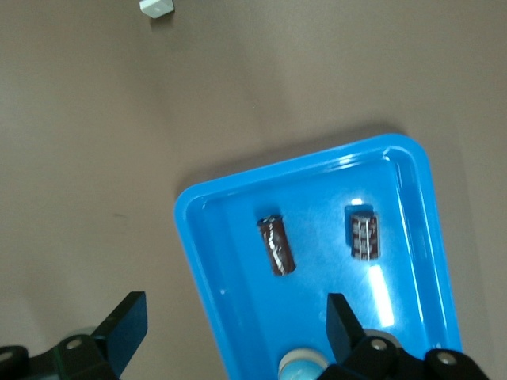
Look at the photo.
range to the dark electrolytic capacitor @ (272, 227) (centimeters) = 32
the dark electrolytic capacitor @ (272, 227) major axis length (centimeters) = 7
